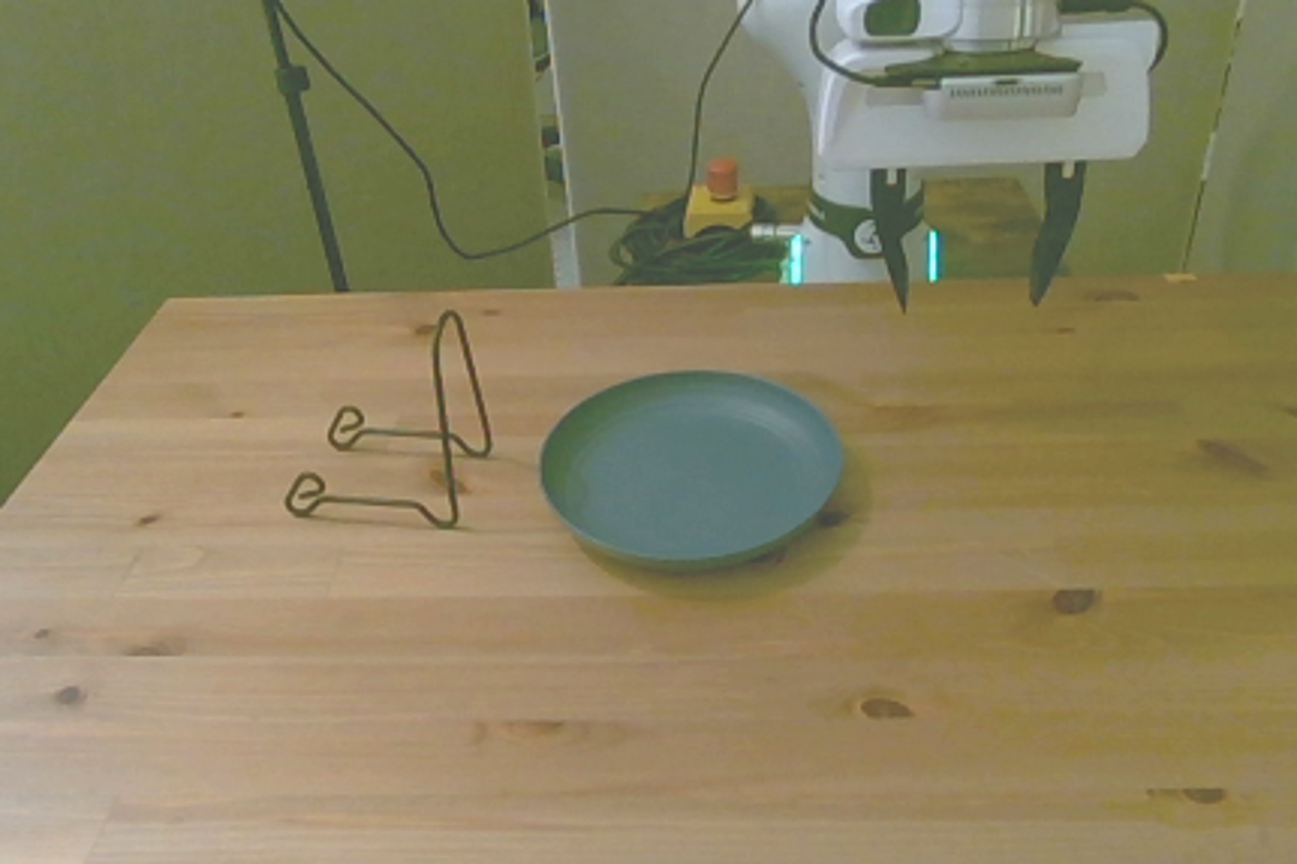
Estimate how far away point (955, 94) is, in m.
0.70
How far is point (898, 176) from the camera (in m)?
0.73
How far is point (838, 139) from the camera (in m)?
0.71
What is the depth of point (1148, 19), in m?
0.69
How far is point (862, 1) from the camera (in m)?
0.68
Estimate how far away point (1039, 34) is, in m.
0.66
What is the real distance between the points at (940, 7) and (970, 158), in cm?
9.8
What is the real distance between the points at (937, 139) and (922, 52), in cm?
5.7
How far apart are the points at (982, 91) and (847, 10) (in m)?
0.10
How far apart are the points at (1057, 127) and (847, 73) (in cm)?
13.2
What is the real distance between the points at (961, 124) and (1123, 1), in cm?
11.3
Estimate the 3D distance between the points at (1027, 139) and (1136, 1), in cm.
9.7
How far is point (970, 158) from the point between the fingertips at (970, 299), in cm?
10.3
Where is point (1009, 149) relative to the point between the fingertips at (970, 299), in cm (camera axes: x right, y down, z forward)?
0.8, -8.6, -6.4
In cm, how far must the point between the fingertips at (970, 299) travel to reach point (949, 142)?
11.4
